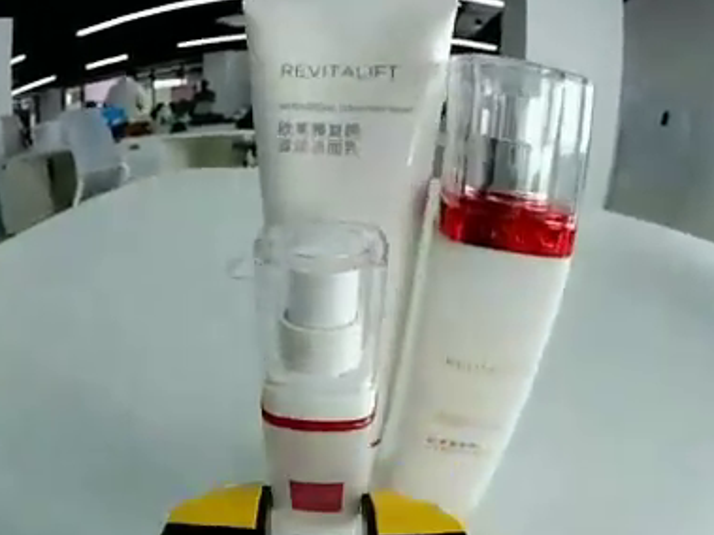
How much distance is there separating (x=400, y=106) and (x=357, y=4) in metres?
0.03

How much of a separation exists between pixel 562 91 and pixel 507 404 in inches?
3.51

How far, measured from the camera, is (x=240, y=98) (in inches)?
190.46

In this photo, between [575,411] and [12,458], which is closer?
[12,458]

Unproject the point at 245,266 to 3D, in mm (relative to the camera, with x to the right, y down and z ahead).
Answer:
(-107, -2, 375)

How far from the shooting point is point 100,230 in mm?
476

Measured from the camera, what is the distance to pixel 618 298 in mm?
374

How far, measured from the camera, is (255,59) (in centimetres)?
9.8

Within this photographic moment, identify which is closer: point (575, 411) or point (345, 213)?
point (345, 213)

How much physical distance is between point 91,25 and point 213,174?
5102mm

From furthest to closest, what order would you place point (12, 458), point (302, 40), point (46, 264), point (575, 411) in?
point (46, 264) > point (575, 411) > point (12, 458) > point (302, 40)

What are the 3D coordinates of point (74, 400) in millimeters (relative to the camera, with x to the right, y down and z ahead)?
(-166, 76, 183)

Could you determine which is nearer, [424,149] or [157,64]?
[424,149]

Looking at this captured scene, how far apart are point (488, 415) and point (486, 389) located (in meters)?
0.01

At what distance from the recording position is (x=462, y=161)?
0.10 meters

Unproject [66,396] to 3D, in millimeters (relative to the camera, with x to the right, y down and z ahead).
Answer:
(-174, 74, 184)

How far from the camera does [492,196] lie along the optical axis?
9.6 centimetres

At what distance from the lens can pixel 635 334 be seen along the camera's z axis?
0.30 m

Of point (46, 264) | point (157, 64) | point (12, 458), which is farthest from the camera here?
point (157, 64)

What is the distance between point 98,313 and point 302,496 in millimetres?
269

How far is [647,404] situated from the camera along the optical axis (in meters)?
0.21

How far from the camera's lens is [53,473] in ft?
0.44

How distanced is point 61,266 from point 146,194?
1.100ft
